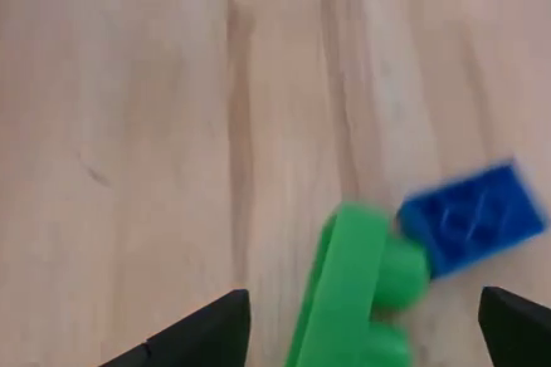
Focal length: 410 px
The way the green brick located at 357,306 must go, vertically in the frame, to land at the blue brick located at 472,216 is up.
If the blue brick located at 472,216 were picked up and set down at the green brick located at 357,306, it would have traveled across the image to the left.
